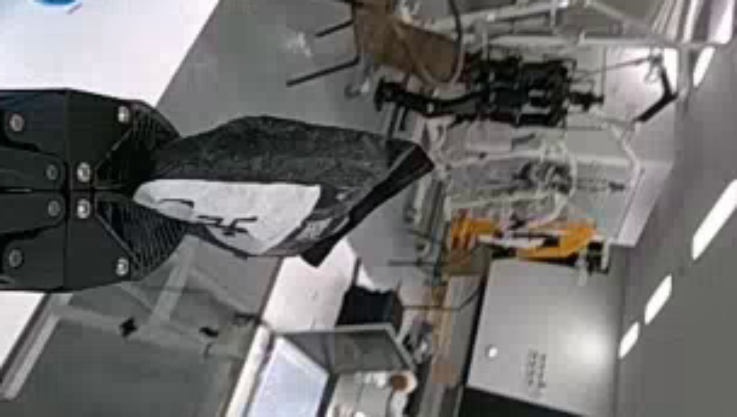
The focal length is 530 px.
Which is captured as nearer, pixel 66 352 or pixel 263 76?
pixel 66 352

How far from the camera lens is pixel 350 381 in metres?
1.483

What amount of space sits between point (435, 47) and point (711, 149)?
4502mm

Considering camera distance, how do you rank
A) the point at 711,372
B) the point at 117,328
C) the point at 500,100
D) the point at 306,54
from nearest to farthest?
the point at 117,328 → the point at 306,54 → the point at 500,100 → the point at 711,372

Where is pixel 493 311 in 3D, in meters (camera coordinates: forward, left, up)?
(8.573, -1.992, -1.646)

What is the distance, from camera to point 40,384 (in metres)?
1.429

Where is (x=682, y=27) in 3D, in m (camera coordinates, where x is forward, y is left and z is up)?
(5.021, -2.996, 1.730)

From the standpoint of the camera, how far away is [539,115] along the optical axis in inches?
127.32

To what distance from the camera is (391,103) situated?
12.331ft

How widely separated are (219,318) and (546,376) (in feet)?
23.307

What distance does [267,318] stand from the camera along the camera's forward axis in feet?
3.476

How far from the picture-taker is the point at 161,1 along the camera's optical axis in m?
0.577

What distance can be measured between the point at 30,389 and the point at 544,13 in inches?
146.45

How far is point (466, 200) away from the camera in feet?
18.177

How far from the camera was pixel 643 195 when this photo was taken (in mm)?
6699

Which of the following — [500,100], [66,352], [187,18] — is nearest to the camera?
[187,18]

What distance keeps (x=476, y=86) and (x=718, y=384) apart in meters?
3.484

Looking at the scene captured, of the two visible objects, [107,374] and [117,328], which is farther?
[107,374]

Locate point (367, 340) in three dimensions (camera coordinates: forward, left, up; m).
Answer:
(1.112, 0.004, -0.275)

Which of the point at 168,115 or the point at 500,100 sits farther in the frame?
the point at 500,100

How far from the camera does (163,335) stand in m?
1.191

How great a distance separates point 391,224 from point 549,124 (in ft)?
4.968

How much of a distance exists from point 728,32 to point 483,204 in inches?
109.84
